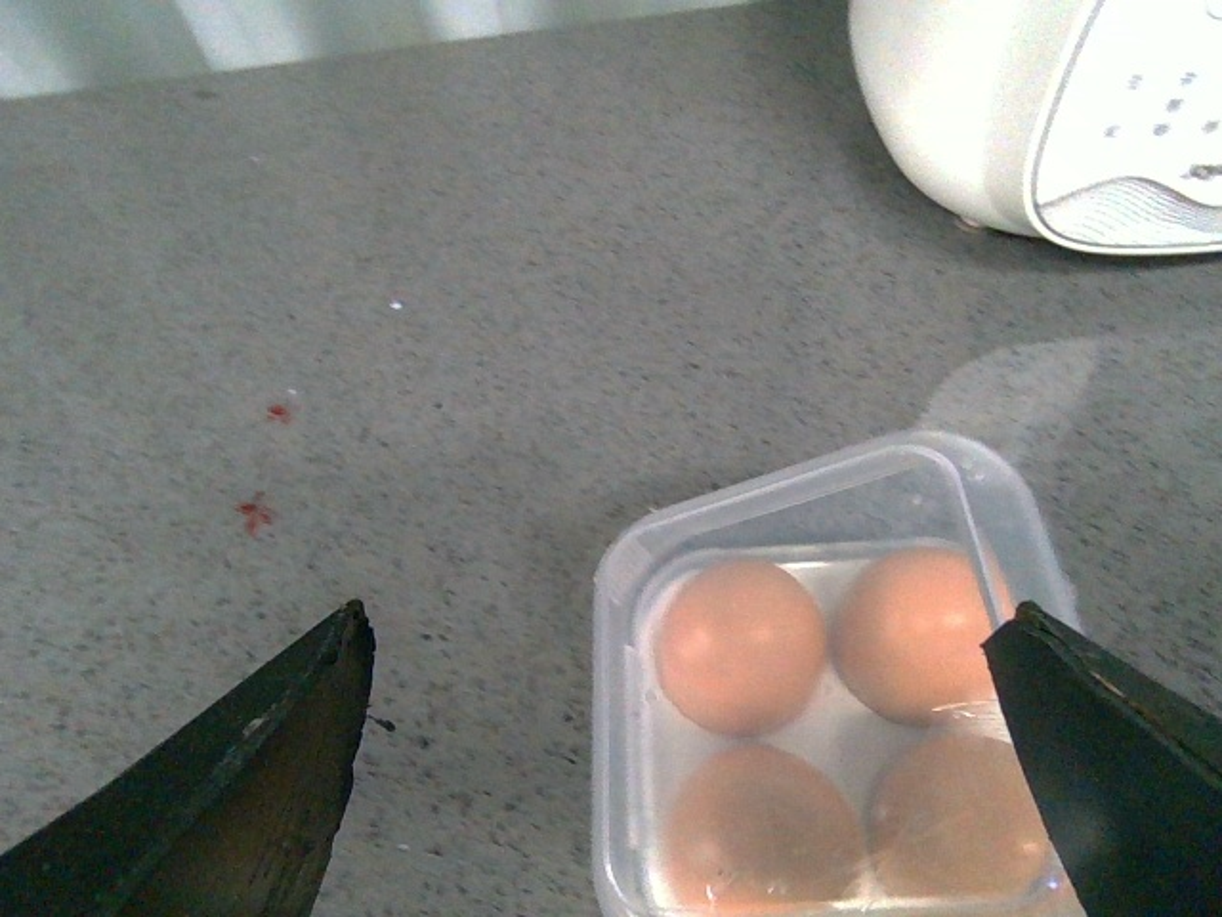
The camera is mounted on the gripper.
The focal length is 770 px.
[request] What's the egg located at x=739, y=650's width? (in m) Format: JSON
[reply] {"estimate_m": 0.037}
